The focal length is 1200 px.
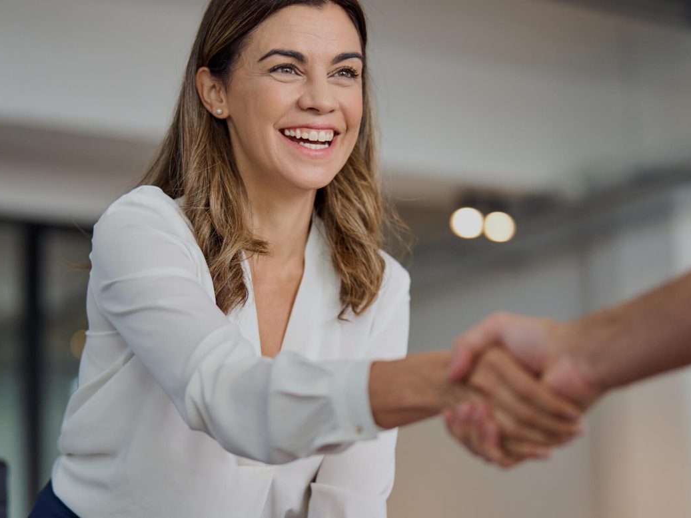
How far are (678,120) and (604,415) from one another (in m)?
1.52

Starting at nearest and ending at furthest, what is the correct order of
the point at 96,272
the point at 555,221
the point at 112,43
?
1. the point at 96,272
2. the point at 112,43
3. the point at 555,221

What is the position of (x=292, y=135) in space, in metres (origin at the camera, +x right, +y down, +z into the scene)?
(-0.08, -0.20, 1.92)

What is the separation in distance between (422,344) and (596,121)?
70.0 inches

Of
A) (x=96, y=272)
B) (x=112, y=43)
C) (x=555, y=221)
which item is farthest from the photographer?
(x=555, y=221)

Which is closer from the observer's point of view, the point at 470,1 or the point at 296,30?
the point at 296,30

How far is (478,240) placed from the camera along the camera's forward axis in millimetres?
5961

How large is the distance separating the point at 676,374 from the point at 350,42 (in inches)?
153

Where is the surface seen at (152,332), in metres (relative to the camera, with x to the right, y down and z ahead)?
(-0.24, 0.09, 1.47)

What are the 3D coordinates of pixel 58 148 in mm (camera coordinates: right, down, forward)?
(-1263, -486, 5324)

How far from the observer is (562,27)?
541 centimetres

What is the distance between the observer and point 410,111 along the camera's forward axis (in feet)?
17.7

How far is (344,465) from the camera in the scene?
1.74 m

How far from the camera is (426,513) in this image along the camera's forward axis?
21.1 ft

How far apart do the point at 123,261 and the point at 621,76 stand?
13.2 ft

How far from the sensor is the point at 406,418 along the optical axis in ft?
4.15

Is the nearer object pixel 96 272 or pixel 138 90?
pixel 96 272

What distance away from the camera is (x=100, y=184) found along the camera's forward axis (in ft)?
19.4

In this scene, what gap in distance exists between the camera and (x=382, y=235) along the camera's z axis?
6.94 feet

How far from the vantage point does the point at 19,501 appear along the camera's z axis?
5686 mm

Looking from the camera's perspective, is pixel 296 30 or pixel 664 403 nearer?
pixel 296 30

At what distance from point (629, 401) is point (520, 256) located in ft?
3.25

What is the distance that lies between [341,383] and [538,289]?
493 cm
